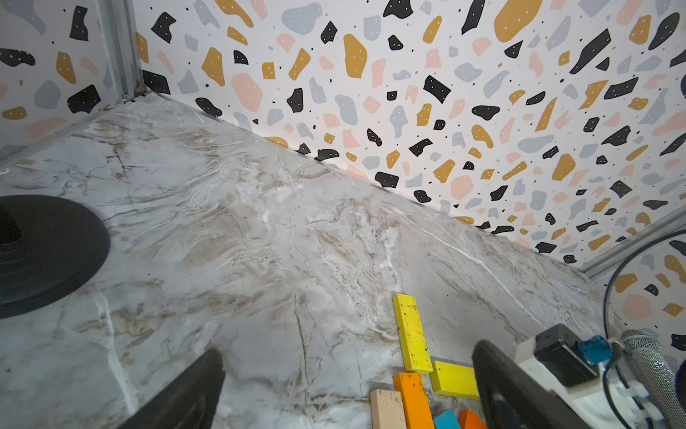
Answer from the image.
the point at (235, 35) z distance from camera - 40.3 centimeters.
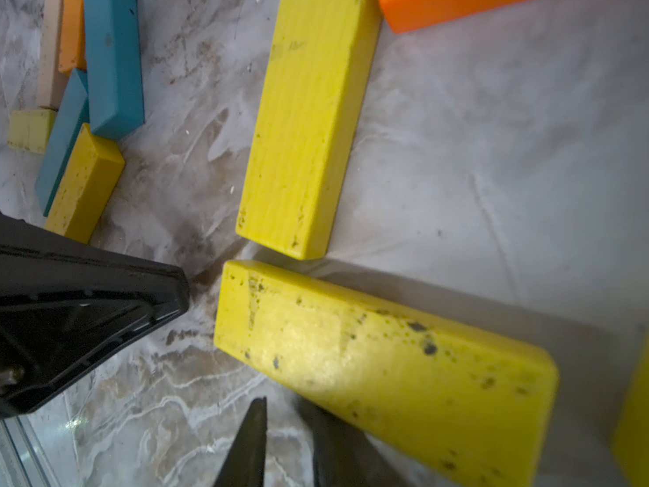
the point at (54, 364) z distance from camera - 10.4 centimeters.
